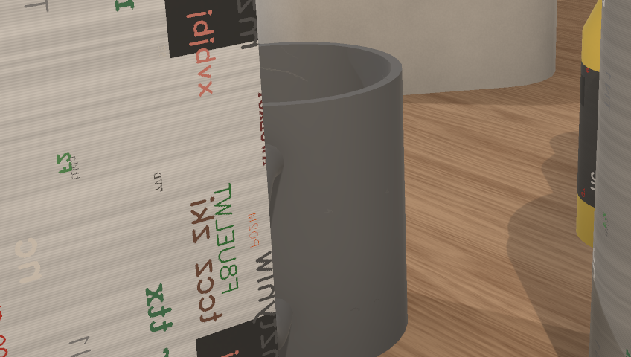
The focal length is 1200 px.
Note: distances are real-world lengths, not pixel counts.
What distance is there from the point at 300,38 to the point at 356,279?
26.8cm

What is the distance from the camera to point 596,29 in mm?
390

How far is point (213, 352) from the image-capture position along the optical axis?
20.7cm

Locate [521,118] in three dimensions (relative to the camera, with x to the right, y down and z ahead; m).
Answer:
(0.095, -0.028, 0.552)

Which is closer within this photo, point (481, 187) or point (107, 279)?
point (107, 279)

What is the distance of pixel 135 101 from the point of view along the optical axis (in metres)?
0.185

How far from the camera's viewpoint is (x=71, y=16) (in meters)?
0.176

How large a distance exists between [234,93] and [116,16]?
2.5cm

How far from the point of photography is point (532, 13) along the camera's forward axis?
23.31 inches

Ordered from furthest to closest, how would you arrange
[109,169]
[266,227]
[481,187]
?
[481,187]
[266,227]
[109,169]

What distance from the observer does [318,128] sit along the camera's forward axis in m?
0.315

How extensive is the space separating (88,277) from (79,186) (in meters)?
0.015

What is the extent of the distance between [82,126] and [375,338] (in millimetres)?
180

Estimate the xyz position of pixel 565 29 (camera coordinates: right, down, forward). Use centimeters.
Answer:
(14.8, -8.8, 71.0)

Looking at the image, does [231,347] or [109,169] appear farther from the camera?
[231,347]

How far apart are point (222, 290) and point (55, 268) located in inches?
1.24

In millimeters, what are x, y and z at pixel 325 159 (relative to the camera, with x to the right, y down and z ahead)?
(3, -5, 319)

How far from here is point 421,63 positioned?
592 millimetres

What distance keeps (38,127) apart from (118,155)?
0.014 m

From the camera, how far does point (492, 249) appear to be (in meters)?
0.415

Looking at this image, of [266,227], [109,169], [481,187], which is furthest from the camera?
[481,187]

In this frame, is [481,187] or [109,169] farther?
[481,187]

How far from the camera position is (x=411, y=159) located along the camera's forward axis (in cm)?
50.6
